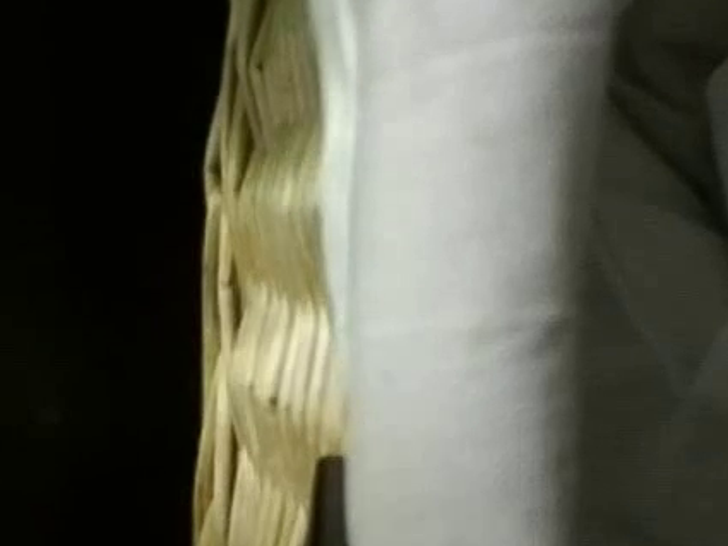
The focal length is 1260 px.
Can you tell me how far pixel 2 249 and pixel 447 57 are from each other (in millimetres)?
239

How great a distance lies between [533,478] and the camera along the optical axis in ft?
0.404

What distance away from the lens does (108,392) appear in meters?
0.345

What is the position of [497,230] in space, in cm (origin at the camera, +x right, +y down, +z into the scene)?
(1.2, -0.4, 12.0)

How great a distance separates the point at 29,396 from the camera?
335 millimetres

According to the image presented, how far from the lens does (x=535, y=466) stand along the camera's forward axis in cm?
12.3

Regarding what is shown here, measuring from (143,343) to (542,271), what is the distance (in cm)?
24.2

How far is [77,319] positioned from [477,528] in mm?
237

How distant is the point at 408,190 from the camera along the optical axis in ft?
0.399

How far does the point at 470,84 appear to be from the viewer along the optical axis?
0.389 feet

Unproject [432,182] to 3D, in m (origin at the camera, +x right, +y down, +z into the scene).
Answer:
(0.006, -0.008, 0.121)

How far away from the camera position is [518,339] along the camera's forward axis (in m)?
0.122

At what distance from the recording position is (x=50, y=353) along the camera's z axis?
33.8 centimetres

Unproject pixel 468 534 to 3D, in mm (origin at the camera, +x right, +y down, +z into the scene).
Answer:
(10, 25, 123)

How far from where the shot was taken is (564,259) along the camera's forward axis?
122 millimetres
